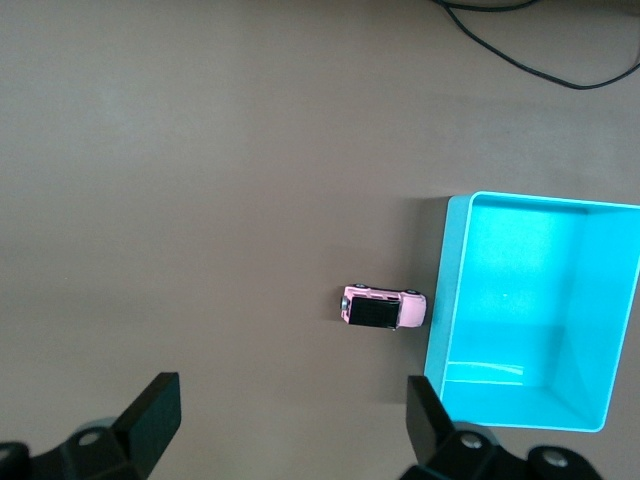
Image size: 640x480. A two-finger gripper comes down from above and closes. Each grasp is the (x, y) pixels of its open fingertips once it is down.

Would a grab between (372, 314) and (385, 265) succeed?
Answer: No

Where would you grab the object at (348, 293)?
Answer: [[368, 330], [394, 280]]

